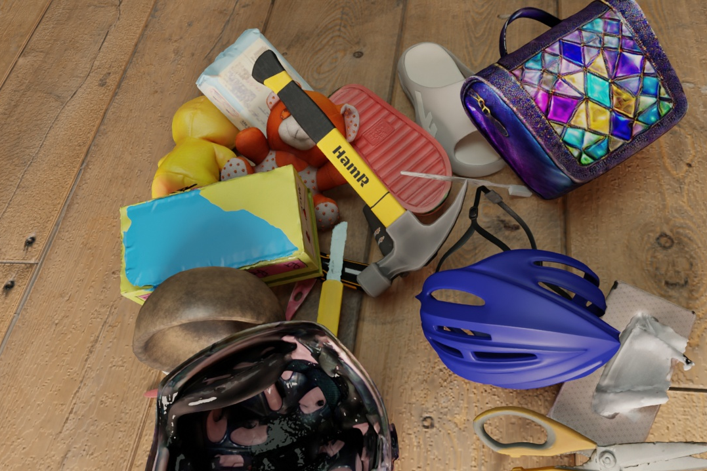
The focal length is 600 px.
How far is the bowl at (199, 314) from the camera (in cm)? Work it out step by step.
Opposite edges: (133, 352), (271, 289)
Actual size across the line of sight ~ 16.7 cm
Apparent size = sqrt((271 - 133)**2 + (352 - 289)**2) = 152 px
Distance from the camera = focal length * actual size / apparent size = 600 * 16.7 / 152 = 65.9 cm
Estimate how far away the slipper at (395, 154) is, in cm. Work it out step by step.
Opposite edges: (346, 84), (443, 202)
Actual size across the line of sight ~ 20.7 cm
Apparent size = sqrt((443 - 346)**2 + (202 - 84)**2) = 153 px
Distance from the camera = focal length * actual size / apparent size = 600 * 20.7 / 153 = 81.2 cm
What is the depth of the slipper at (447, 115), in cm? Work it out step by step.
Opposite edges: (423, 42), (471, 177)
Actual size across the line of sight ~ 20.1 cm
Apparent size = sqrt((471 - 423)**2 + (177 - 42)**2) = 143 px
Distance from the camera = focal length * actual size / apparent size = 600 * 20.1 / 143 = 84.3 cm
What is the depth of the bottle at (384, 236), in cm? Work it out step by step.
Opposite edges: (364, 206), (403, 275)
Actual size across the line of sight ~ 10.2 cm
Apparent size = sqrt((403 - 364)**2 + (275 - 206)**2) = 79 px
Distance from the camera = focal length * actual size / apparent size = 600 * 10.2 / 79 = 77.5 cm
